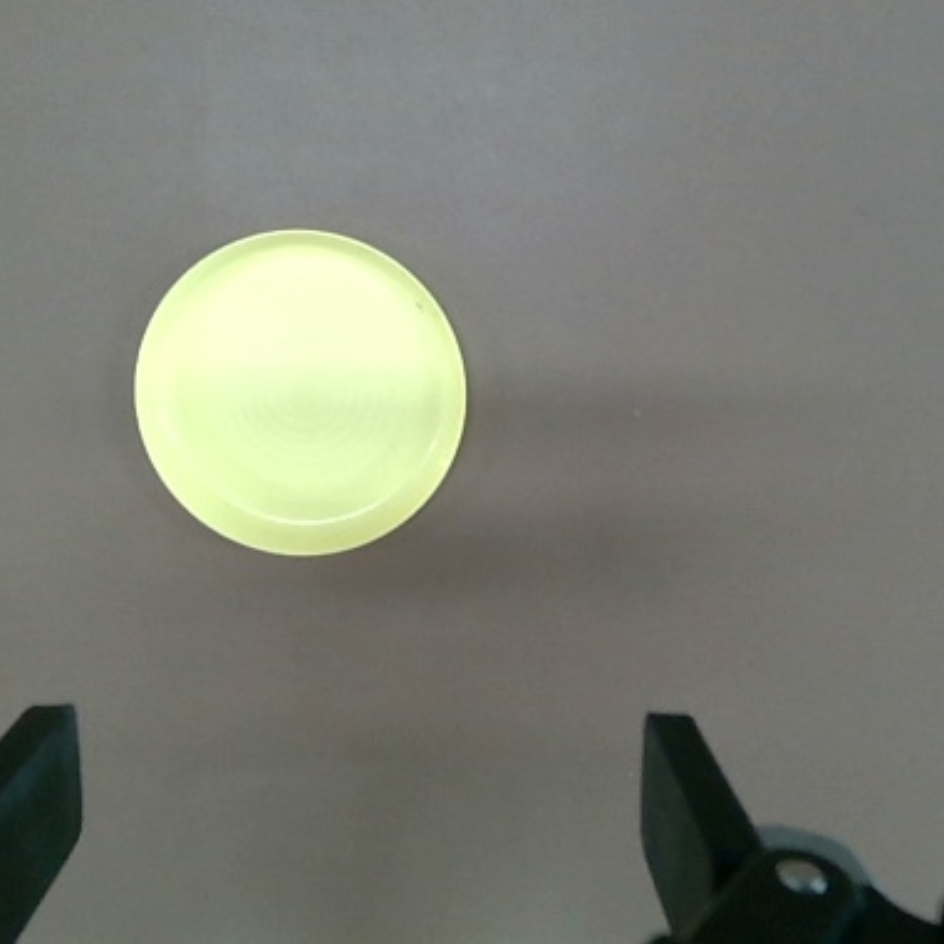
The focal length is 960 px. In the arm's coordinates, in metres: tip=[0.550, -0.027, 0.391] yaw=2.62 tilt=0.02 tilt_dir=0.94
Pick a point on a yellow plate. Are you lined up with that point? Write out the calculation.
Yellow plate: pixel (303, 367)
Going straight down, the gripper lands at: (408, 397)
Gap right in the picture ≈ -0.060 m
Gap up in the picture ≈ 0.018 m
Picture right, in the arm's axes = (cos(yaw), sin(yaw)) = (cos(2.62), sin(2.62)) = (-0.867, 0.498)
Picture up, in the arm's axes = (-sin(yaw), cos(yaw)) = (-0.498, -0.867)
Move = gap right × picture right + gap up × picture up = -0.060 × (-0.867, 0.498) + 0.018 × (-0.498, -0.867) = (0.043, -0.045) m
Goal = tip + move = (0.550, -0.027) + (0.043, -0.045) = (0.593, -0.072) m
Distance to move = √(0.043² + (-0.045)²) = 0.062 m
Lined up (within 0.02 m)? 0.062 ≥ 0.02, so no
